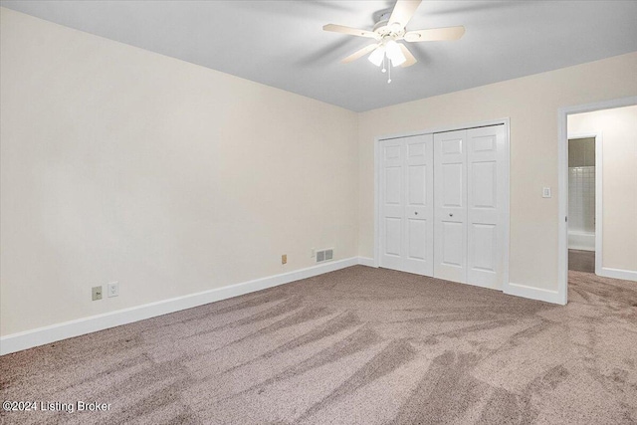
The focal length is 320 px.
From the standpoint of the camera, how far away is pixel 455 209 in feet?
13.4

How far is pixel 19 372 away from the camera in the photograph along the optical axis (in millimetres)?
2002

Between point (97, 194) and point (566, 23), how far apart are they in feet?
12.9

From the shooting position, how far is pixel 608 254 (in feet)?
14.1

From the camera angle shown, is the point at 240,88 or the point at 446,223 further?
the point at 446,223

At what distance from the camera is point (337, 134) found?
15.6ft

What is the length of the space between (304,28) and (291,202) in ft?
6.98

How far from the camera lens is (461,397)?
5.75 ft

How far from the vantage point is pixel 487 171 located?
12.5ft

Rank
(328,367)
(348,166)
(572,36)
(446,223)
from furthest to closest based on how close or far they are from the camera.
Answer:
(348,166)
(446,223)
(572,36)
(328,367)

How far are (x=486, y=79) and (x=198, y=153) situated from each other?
3.25 metres

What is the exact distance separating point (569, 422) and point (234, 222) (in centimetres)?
309

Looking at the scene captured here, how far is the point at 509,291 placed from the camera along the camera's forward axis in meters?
3.61

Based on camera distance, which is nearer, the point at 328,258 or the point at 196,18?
the point at 196,18

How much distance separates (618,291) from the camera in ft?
12.0

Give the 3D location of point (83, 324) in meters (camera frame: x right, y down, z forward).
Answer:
(-1.89, 0.91, 2.54)

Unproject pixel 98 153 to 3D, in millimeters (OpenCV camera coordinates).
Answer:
(-1837, -489, 2635)

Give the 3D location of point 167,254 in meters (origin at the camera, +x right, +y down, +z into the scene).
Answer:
(-1.45, 0.40, 3.04)

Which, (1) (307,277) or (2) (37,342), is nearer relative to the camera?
(2) (37,342)

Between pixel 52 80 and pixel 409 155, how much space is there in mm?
3961

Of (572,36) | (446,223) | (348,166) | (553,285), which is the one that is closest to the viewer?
(572,36)

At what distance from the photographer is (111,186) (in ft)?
8.87

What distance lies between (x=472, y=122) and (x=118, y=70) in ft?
12.4
